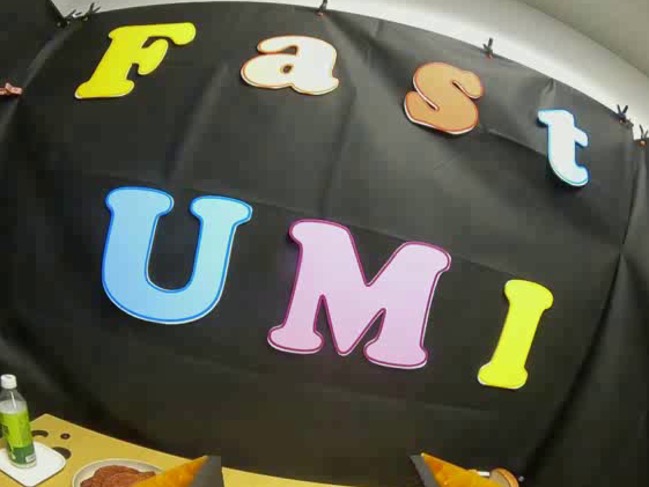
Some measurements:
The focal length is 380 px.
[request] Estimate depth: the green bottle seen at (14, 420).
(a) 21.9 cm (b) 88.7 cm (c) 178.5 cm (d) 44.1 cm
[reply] d
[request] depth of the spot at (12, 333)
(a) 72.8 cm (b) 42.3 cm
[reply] a
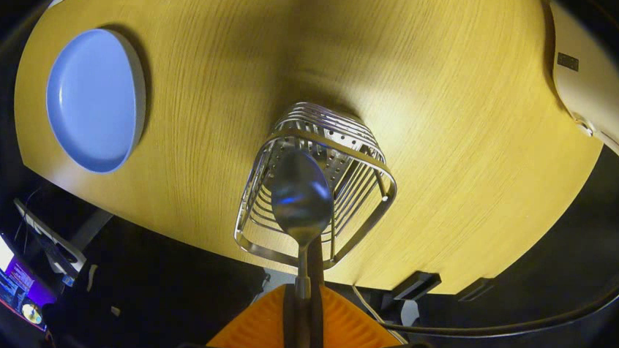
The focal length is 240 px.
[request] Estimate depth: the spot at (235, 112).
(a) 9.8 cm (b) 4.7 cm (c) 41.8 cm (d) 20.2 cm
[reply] d
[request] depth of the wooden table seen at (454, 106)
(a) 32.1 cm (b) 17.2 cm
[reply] b
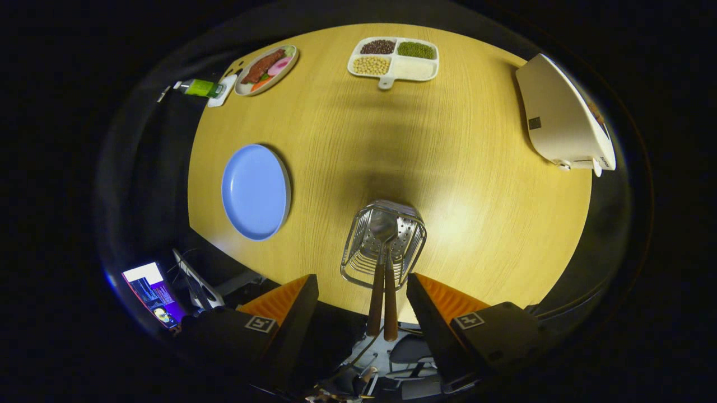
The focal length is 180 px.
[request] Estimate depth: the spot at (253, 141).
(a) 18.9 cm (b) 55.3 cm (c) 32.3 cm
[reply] c
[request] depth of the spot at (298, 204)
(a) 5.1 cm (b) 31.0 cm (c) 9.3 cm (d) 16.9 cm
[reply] b
